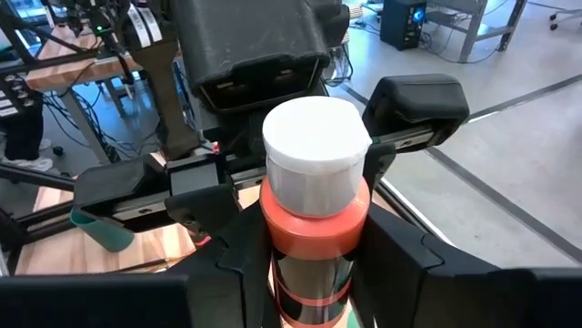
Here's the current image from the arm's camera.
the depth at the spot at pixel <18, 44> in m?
About 1.38 meters.
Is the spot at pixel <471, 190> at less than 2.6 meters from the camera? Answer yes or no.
Yes.
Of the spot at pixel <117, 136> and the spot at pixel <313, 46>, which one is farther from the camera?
The spot at pixel <117, 136>.
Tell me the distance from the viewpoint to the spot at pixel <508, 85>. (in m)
About 2.68 meters.
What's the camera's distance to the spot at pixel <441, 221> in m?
About 1.61 meters.
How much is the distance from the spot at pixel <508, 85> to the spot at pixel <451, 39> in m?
About 1.01 meters.
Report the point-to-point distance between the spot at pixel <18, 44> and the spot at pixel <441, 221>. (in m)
About 2.29 meters.
